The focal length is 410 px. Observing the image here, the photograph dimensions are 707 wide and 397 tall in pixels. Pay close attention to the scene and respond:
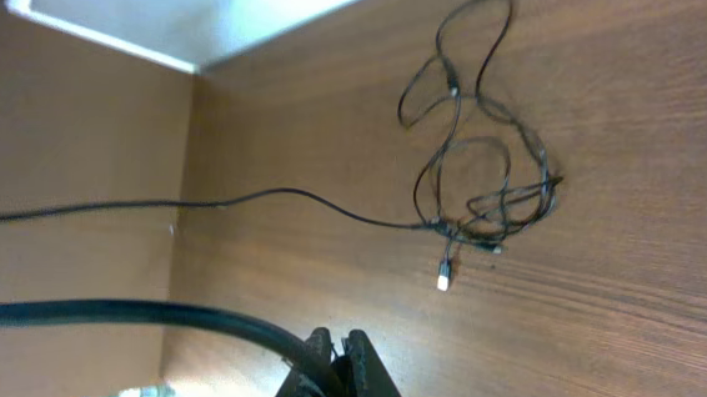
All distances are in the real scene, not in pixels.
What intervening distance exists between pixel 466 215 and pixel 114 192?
839mm

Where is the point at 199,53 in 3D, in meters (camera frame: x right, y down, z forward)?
(-0.369, -0.349, 0.961)

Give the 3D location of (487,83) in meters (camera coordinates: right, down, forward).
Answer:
(0.158, -0.136, 0.480)

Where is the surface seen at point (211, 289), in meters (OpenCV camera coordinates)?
(-0.310, 0.199, 0.880)

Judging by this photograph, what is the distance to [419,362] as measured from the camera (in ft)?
1.645

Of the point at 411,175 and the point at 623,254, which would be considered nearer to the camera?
the point at 623,254

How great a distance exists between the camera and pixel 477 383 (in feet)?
1.465

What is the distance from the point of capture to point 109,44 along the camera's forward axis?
0.927 meters

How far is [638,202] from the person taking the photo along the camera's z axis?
1.193ft

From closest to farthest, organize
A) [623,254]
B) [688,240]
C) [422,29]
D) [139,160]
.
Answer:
1. [688,240]
2. [623,254]
3. [422,29]
4. [139,160]

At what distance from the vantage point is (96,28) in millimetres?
873

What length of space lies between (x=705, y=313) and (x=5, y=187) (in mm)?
1100

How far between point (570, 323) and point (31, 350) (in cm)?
101.4

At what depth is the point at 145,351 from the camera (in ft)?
3.273

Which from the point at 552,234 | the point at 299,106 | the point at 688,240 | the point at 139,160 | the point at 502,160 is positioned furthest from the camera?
the point at 139,160

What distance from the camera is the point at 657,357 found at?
0.342m

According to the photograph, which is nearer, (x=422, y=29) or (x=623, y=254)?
(x=623, y=254)

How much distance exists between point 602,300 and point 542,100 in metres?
0.208

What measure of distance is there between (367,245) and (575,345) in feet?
0.927

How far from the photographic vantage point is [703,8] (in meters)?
0.348

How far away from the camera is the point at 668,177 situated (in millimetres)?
351

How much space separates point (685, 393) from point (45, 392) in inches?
43.45

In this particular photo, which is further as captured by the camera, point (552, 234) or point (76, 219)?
point (76, 219)
